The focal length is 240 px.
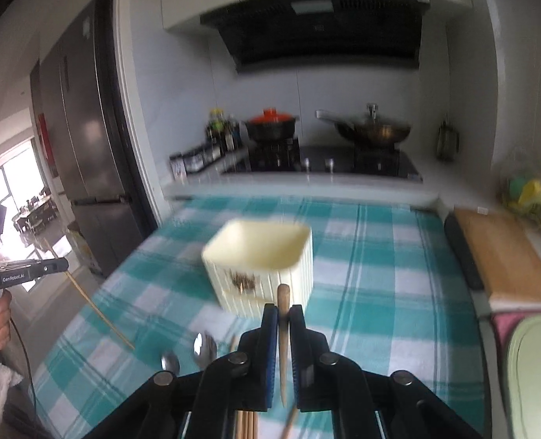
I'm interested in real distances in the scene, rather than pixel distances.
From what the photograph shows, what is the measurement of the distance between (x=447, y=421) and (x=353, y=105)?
1255 millimetres

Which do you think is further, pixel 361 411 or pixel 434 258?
pixel 434 258

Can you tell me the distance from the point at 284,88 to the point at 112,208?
1.070 metres

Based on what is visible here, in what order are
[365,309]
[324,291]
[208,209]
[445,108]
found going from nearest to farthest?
[365,309] → [324,291] → [208,209] → [445,108]

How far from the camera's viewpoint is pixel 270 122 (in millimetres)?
912

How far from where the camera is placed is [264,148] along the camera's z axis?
1008 millimetres

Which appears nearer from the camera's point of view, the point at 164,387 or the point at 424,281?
the point at 164,387

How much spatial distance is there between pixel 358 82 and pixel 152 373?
1314mm

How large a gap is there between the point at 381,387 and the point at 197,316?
0.417 meters

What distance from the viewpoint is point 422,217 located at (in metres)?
0.600

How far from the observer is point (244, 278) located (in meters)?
0.344

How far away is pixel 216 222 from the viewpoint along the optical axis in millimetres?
719

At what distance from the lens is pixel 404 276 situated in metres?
0.429

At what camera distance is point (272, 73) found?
110.4 centimetres

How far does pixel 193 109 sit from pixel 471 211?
121.3 centimetres

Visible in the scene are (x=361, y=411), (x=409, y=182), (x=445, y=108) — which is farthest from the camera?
(x=445, y=108)

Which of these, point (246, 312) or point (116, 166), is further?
point (116, 166)

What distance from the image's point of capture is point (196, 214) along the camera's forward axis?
0.791 metres

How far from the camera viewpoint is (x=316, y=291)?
43.6cm

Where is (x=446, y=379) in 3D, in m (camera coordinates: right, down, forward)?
(0.260, 0.228, 0.225)

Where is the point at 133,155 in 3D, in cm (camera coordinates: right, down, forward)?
(-53.3, -26.2, 81.8)

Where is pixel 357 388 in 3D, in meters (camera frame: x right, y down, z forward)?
(0.026, 0.050, 0.056)

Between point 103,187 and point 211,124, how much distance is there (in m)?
0.642
